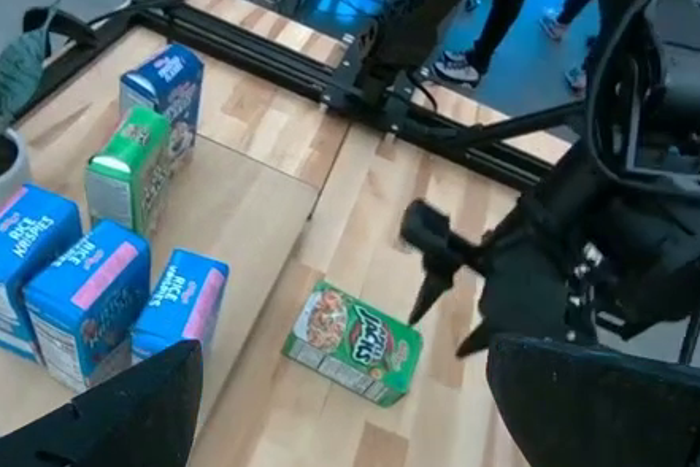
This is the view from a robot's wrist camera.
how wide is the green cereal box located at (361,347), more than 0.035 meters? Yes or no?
Yes.
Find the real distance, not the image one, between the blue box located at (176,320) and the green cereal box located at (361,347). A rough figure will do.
0.22 meters.
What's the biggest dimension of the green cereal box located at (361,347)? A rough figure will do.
0.12 meters.
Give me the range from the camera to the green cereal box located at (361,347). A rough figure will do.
0.49 meters.
